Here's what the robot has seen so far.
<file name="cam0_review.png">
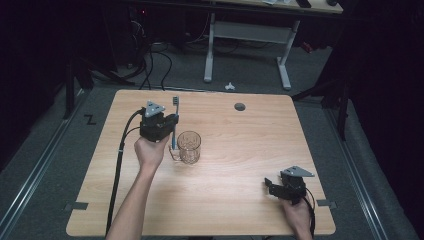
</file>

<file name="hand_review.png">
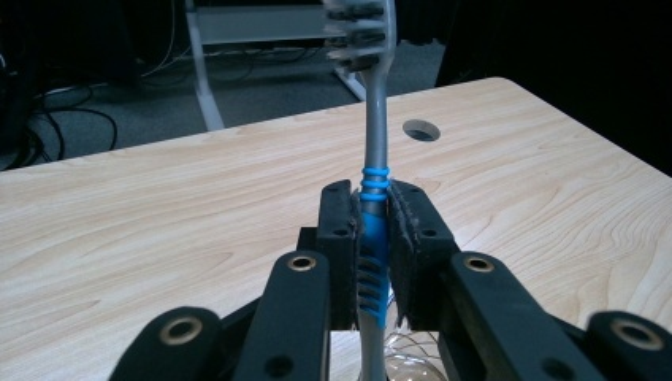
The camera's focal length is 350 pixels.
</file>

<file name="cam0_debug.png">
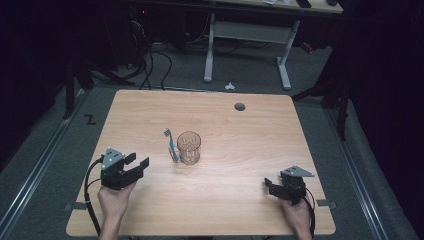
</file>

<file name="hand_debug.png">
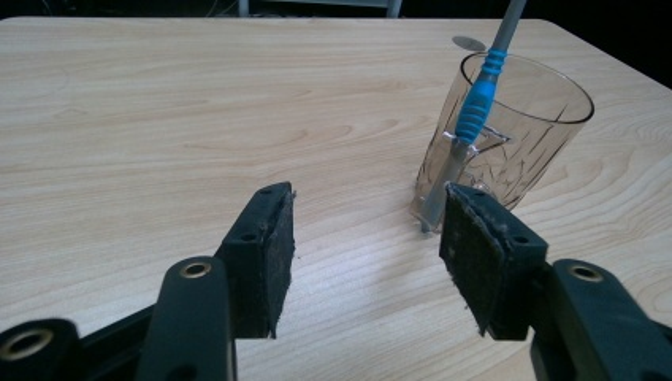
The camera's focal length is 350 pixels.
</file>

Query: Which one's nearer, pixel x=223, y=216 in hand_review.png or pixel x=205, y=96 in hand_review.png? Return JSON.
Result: {"result": "pixel x=223, y=216 in hand_review.png"}
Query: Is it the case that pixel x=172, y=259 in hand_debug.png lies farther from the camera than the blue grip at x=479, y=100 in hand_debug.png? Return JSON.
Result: {"result": true}
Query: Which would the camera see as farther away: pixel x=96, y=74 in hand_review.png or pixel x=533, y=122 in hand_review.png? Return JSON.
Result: {"result": "pixel x=96, y=74 in hand_review.png"}
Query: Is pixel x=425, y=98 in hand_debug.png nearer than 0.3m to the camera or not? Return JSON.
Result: {"result": false}
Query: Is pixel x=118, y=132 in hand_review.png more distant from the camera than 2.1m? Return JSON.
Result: {"result": false}
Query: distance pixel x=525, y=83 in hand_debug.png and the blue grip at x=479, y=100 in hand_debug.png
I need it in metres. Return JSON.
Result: {"result_m": 0.10}
